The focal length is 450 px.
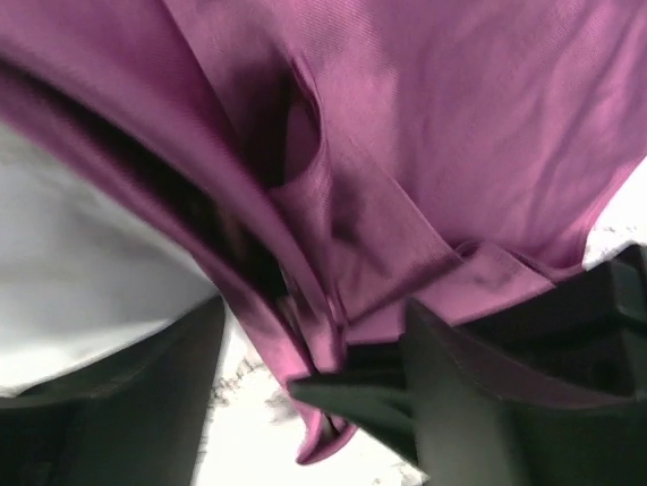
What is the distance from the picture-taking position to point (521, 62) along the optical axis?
15.2 centimetres

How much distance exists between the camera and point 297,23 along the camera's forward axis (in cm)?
10.5

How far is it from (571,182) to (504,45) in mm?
109

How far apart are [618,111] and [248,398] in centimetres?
21.4

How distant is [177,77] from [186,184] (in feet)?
0.09

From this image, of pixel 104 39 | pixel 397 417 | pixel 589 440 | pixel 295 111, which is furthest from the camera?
pixel 397 417

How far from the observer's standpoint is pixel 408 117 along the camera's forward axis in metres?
0.14

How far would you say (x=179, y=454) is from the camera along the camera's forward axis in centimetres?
10.5

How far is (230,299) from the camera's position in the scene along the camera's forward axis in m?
0.14

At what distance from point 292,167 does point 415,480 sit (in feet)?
1.49

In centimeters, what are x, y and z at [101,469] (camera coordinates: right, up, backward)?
(-3.6, -3.6, -7.0)

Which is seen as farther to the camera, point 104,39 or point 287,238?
point 287,238

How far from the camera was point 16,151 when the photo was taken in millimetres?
93

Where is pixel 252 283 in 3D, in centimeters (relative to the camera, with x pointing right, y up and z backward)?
(-2.3, -1.3, -14.2)

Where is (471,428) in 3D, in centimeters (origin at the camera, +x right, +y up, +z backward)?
(2.6, -3.3, -7.7)

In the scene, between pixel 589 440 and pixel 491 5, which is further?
pixel 491 5

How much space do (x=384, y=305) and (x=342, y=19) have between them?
12.7cm

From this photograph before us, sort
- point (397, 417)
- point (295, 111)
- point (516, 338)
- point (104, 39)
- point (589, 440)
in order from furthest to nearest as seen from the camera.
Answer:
point (397, 417) > point (516, 338) > point (295, 111) > point (104, 39) > point (589, 440)

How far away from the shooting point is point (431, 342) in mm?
108

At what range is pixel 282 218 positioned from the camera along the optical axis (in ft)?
0.41

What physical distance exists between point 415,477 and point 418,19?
1.516ft

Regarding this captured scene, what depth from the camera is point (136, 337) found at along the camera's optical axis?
14.2cm
